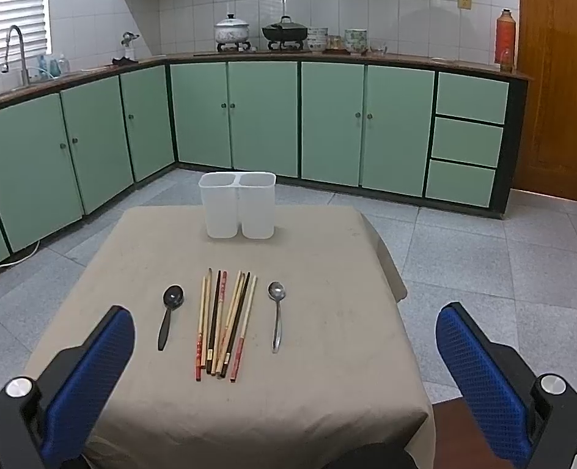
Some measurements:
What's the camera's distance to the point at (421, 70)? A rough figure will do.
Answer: Around 164 cm
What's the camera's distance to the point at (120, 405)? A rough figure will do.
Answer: Around 42 cm
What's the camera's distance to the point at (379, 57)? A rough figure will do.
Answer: Around 175 cm
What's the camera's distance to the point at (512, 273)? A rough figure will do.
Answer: Around 146 cm
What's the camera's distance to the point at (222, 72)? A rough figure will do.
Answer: Around 209 cm
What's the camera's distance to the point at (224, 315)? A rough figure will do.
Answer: Around 58 cm
